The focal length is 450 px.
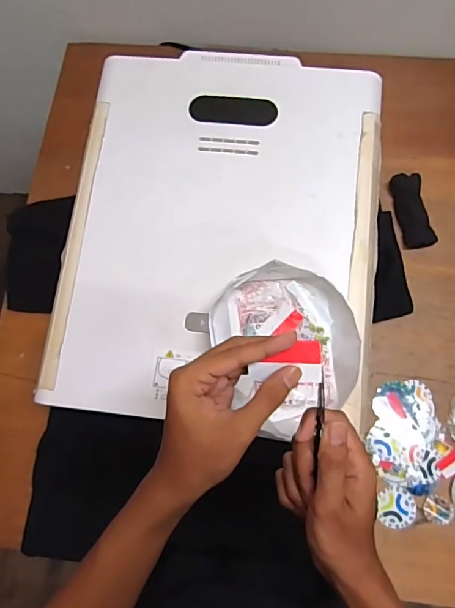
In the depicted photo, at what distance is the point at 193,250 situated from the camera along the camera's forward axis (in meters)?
0.588

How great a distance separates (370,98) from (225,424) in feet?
1.669

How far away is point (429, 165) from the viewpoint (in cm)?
76.7

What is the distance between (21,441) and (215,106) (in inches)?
22.08

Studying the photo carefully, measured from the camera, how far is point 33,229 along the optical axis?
78.4cm

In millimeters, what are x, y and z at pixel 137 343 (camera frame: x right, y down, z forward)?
(-112, 49, 567)

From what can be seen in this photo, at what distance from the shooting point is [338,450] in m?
0.354

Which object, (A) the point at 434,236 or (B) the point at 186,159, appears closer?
(B) the point at 186,159

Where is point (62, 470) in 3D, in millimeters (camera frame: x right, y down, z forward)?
(-244, 246, 674)

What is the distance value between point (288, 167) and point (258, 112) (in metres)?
0.094

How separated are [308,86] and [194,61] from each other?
0.553ft

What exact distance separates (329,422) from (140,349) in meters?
0.285

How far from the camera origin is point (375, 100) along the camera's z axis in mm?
626

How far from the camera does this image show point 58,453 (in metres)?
0.672

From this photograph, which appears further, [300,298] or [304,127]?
[304,127]

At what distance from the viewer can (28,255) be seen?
780mm

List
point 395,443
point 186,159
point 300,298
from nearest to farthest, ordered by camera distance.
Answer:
point 300,298
point 186,159
point 395,443

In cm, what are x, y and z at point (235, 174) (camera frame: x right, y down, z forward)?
(1.0, -17.3, 60.9)

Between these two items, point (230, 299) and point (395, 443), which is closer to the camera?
point (230, 299)

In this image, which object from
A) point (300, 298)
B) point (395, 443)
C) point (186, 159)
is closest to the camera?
point (300, 298)

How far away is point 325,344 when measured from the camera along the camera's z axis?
545 mm

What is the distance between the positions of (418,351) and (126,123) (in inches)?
21.72

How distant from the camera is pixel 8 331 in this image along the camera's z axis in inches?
29.79
